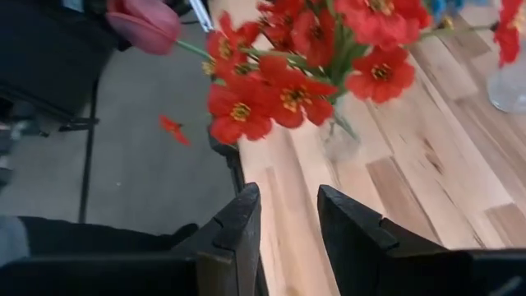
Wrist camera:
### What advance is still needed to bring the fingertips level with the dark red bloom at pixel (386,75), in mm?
66 mm

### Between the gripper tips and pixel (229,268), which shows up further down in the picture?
pixel (229,268)

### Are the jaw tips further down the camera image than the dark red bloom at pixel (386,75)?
yes

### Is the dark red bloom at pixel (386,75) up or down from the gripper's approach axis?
up

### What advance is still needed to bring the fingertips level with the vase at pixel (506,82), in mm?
228 mm

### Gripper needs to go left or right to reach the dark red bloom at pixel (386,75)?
right

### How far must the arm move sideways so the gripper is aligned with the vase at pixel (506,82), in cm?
27.3 cm right

